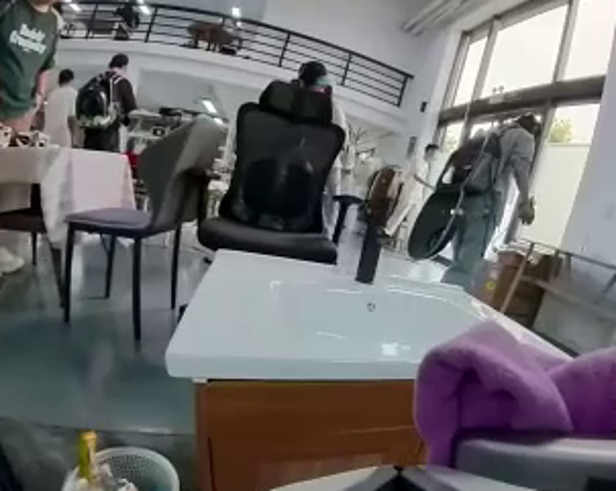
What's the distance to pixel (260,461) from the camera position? 31 cm
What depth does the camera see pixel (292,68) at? 531 cm
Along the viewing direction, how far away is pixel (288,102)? 154 cm
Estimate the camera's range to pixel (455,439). 9 cm
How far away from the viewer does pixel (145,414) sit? 76 cm
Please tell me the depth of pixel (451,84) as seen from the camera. 485 cm
